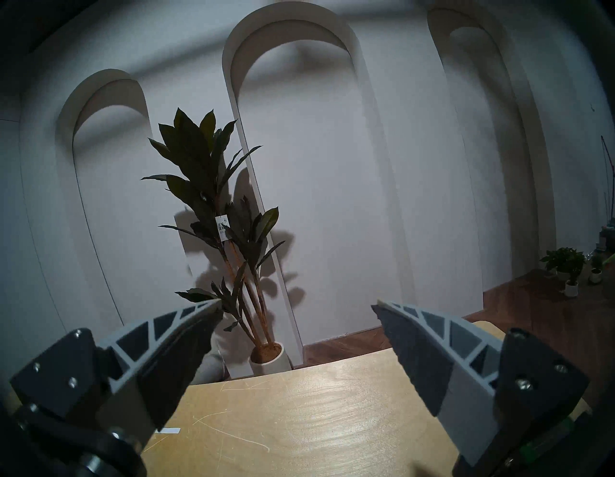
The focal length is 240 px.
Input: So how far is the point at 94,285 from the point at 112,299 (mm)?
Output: Just about 187 mm.
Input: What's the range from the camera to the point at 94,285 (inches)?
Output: Its depth is about 56.6 in.
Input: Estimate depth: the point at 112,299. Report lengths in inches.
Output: Roughly 61.6 in from the viewpoint.
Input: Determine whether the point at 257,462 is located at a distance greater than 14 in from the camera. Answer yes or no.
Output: No
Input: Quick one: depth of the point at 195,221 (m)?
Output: I'd estimate 1.314 m.
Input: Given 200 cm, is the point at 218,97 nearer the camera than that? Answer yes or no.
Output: Yes
